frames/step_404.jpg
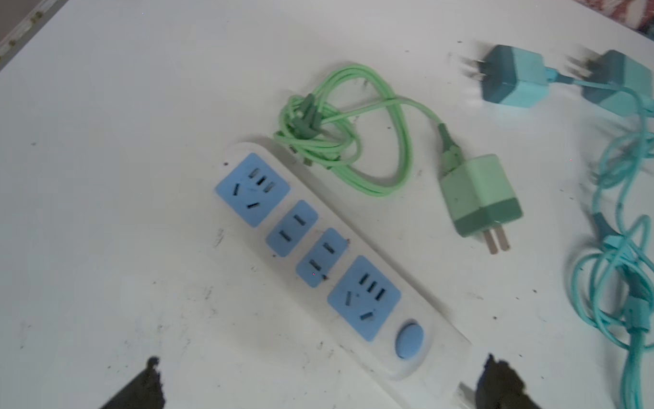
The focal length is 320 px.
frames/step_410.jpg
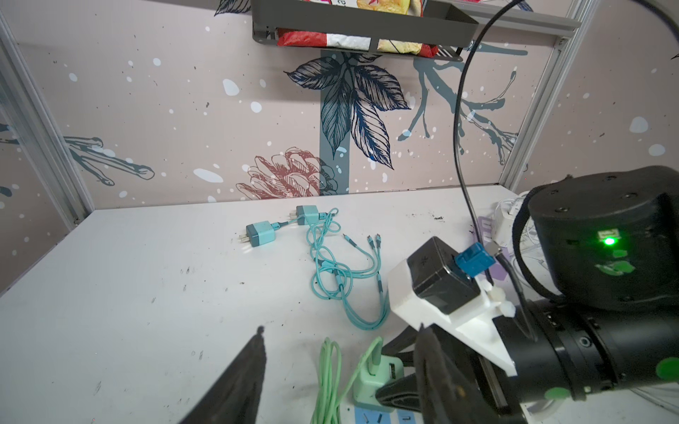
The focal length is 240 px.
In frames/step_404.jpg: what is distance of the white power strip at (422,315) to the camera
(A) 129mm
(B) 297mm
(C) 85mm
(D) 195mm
D
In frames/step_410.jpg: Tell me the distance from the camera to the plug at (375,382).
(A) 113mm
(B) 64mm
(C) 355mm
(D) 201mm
D
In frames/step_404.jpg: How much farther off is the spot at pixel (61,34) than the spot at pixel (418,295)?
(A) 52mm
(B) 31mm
B
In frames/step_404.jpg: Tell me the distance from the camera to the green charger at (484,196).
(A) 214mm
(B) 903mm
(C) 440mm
A
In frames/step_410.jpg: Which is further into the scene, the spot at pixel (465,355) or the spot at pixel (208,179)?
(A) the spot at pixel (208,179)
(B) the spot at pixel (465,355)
A
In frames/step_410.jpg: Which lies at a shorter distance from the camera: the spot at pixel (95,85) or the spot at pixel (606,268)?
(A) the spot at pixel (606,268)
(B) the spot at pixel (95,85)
A
